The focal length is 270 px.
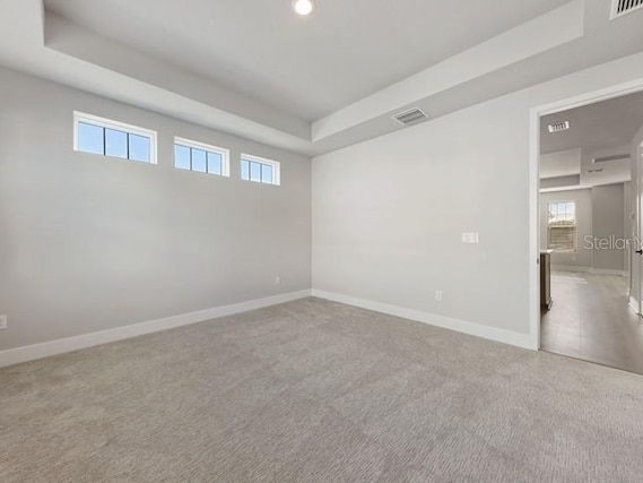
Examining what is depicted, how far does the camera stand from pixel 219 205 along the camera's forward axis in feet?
13.3

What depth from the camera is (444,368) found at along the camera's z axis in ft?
8.44

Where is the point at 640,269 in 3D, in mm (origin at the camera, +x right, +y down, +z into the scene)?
(4646, 413, 4270)

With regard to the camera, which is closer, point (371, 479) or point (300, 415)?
point (371, 479)

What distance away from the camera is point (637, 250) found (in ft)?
13.8

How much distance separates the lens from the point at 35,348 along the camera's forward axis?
8.48 ft

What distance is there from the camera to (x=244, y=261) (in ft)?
14.4

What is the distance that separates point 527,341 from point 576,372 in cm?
52

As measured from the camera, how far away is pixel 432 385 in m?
2.28

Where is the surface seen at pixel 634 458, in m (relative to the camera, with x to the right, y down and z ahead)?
(1.69, 1.18, 1.58)

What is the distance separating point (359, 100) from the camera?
3813 mm

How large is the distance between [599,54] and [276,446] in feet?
13.1

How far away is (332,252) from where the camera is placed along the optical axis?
202 inches

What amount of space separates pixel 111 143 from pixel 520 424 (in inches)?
182

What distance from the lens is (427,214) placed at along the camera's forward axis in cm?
388

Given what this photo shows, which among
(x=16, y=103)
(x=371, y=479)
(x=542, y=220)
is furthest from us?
(x=542, y=220)

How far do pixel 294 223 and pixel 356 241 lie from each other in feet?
4.10

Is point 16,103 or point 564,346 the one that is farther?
point 564,346

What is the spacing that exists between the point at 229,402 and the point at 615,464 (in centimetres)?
228

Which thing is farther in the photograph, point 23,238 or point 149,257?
point 149,257

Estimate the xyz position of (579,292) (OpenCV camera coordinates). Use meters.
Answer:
(5.30, 1.05, 5.96)

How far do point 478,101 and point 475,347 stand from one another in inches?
110

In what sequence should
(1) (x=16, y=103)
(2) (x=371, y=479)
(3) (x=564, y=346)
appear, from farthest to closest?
(3) (x=564, y=346), (1) (x=16, y=103), (2) (x=371, y=479)
